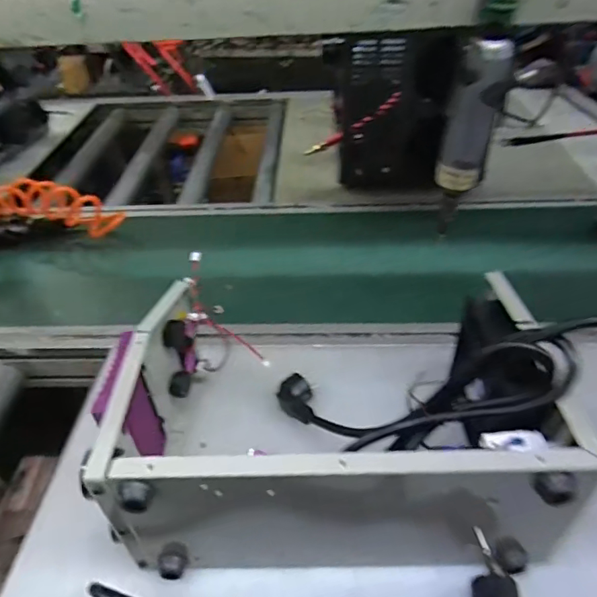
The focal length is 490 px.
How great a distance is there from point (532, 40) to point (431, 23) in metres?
1.304

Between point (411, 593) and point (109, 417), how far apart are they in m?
0.277

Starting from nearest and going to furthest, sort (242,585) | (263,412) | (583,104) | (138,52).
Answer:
1. (242,585)
2. (263,412)
3. (583,104)
4. (138,52)

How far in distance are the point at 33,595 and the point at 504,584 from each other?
383 mm

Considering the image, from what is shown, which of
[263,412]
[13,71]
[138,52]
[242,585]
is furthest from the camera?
[138,52]

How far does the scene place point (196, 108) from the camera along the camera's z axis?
1467 mm

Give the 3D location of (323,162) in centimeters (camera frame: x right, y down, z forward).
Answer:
(5.1, -28.4, 103.8)

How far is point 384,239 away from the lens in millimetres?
782

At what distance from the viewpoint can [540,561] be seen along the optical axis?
1.291 feet

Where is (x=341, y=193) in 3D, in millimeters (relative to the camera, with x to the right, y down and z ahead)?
(82, -201, 950)

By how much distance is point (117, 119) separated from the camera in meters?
1.379

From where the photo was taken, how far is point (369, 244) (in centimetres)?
78.6

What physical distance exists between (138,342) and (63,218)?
0.513 m

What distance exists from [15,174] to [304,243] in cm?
75.1

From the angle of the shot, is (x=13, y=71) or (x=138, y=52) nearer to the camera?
(x=13, y=71)

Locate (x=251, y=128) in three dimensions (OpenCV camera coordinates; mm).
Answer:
(-143, -517, 1519)

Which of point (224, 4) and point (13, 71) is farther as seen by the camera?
point (13, 71)

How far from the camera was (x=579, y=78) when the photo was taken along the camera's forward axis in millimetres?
1213

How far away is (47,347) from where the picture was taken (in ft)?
2.179

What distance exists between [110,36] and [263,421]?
0.394 m

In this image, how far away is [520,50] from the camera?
1512 millimetres

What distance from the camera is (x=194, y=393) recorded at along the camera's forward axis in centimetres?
56.2

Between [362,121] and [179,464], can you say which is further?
[362,121]
